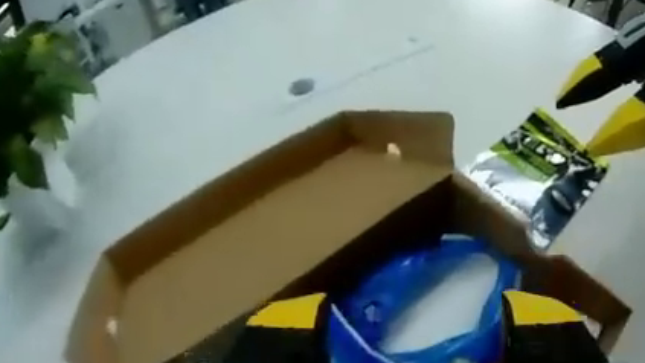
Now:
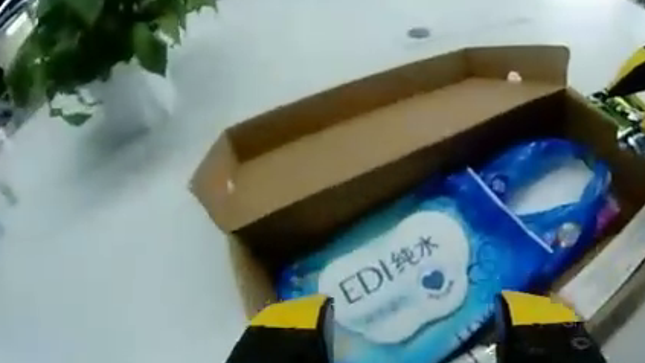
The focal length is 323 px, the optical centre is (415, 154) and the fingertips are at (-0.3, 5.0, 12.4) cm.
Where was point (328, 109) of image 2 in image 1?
[202, 212]
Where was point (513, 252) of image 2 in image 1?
out of view
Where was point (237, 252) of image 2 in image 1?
out of view
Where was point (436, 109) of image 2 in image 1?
[312, 202]
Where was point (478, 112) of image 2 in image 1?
[350, 222]
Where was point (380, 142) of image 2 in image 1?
[251, 265]
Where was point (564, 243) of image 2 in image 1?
out of view
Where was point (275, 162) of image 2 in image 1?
[157, 286]
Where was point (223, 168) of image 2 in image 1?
[104, 307]
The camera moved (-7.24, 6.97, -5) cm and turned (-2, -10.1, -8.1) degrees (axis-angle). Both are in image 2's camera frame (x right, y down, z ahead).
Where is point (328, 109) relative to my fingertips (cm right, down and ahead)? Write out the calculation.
Match in image 1: (202, 212)
Lens distortion: too large to triangulate
Depth by eye ≈ 32.8 cm
Right of the camera ≈ -9.1 cm
Down from the camera ≈ -4.8 cm
From the fingertips = (right, down, depth) − fingertips = (-9.1, -4.8, 32.8) − (-0.3, 5.0, 12.4) = (-8.8, -9.8, 20.4) cm
If I closed now, would that point be between the fingertips? no
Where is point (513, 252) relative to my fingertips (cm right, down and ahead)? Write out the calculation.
Match in image 1: out of view, so can't triangulate
Depth by eye ≈ 21.1 cm
Right of the camera ≈ 6.8 cm
Down from the camera ≈ 6.8 cm
From the fingertips = (right, down, depth) − fingertips = (6.8, 6.8, 21.1) − (-0.3, 5.0, 12.4) = (7.1, 1.8, 8.7) cm
If I closed now, would that point be between the fingertips? no
